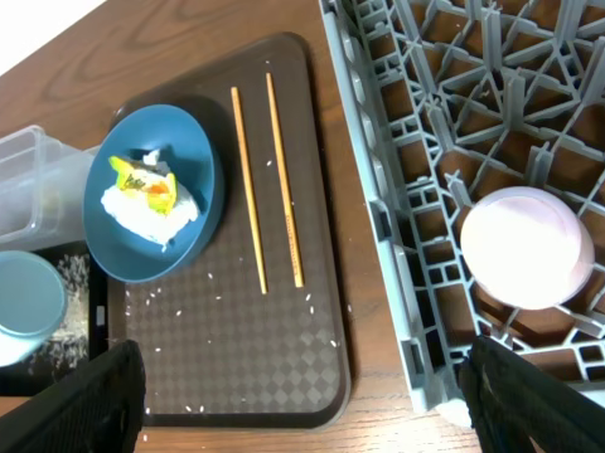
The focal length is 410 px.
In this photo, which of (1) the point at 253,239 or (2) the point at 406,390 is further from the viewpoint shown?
(1) the point at 253,239

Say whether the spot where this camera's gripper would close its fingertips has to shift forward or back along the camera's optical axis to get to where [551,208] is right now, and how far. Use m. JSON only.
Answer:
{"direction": "forward", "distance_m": 0.112}

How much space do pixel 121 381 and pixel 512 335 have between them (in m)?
0.300

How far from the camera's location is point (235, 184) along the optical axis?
1.488 ft

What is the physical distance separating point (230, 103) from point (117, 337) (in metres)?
0.312

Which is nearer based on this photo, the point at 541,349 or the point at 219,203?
the point at 541,349

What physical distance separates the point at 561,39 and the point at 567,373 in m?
0.251

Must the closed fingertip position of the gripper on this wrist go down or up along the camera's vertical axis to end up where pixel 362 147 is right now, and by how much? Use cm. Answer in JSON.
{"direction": "up", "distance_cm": 9.0}

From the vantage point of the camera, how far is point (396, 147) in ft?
1.215

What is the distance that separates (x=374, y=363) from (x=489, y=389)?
0.962ft

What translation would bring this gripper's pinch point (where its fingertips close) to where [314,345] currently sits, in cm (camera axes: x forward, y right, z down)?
(29.1, 1.3, 7.8)

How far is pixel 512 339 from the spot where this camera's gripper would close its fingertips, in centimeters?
26.6

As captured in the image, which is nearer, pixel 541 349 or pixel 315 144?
pixel 541 349

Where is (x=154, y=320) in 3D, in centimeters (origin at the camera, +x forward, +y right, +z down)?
(47.6, -17.4, 11.0)

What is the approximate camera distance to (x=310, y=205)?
408mm

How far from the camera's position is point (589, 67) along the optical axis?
270 mm

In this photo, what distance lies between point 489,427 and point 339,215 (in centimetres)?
31.7

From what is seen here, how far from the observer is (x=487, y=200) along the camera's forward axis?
0.225 m

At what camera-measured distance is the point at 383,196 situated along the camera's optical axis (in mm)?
296

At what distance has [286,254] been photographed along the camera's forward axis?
412mm

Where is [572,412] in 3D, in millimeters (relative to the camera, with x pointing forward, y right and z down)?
(62, 41, 28)

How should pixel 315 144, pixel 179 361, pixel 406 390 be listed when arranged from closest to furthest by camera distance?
pixel 406 390
pixel 315 144
pixel 179 361

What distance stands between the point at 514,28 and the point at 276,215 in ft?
0.880

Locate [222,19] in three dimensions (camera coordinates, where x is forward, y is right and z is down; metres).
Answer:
(0.503, -0.100, -0.258)

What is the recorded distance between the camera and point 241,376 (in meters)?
0.416

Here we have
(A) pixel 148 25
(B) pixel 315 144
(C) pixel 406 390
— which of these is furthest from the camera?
(A) pixel 148 25

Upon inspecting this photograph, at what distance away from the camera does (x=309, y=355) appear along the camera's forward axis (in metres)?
0.387
